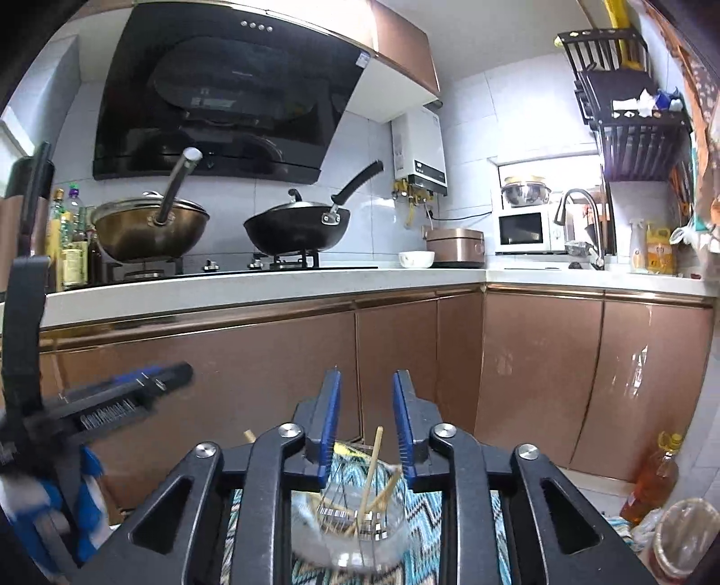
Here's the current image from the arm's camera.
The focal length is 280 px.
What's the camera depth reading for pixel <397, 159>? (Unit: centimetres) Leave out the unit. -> 135.0
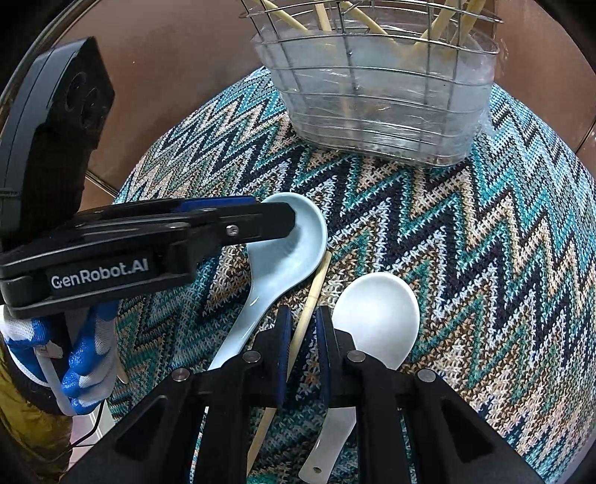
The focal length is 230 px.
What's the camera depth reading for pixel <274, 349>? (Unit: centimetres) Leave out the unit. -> 8.6
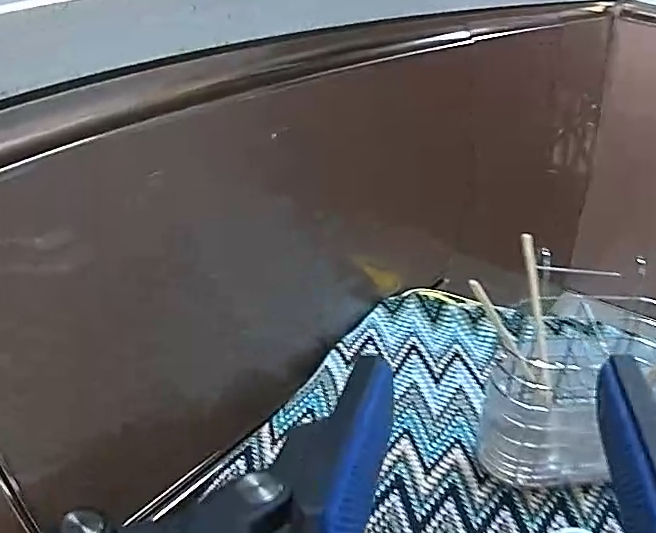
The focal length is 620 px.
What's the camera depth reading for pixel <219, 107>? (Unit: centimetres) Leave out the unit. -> 39.6
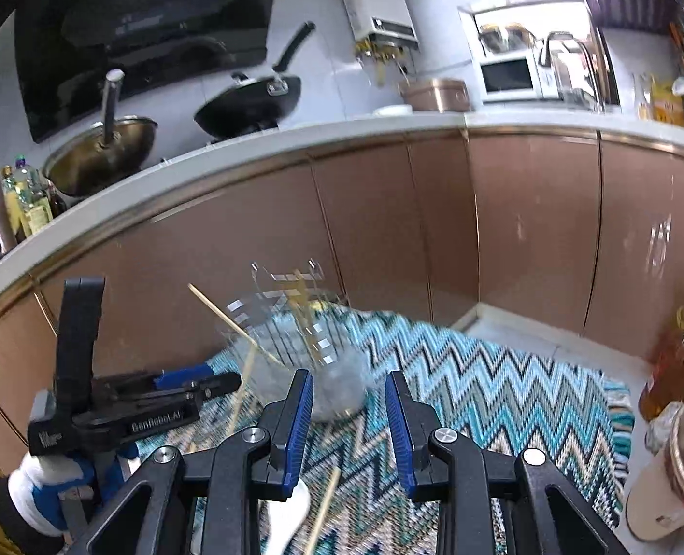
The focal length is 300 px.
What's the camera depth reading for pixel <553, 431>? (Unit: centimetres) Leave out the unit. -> 21.5
